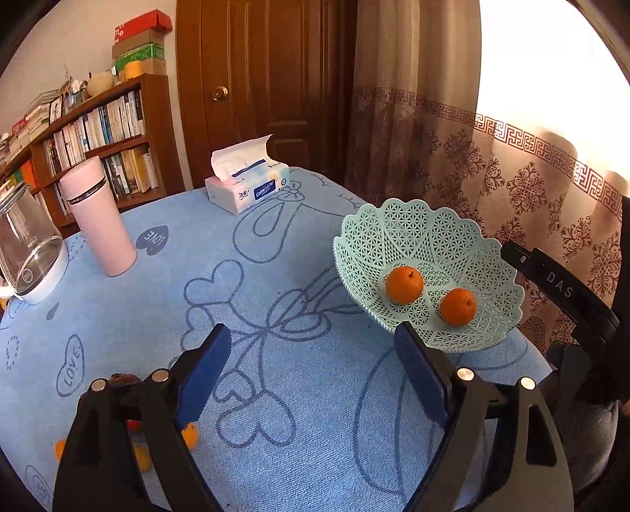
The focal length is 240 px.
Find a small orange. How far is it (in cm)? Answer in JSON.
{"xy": [403, 283], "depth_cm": 22.1}
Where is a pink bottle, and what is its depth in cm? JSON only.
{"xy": [110, 246], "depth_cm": 23.8}
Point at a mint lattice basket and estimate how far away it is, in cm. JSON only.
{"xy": [440, 244], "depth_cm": 28.9}
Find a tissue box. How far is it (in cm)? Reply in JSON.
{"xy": [248, 189], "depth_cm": 36.1}
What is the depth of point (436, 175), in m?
0.736
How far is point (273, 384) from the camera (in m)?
0.178
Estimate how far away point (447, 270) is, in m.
0.274
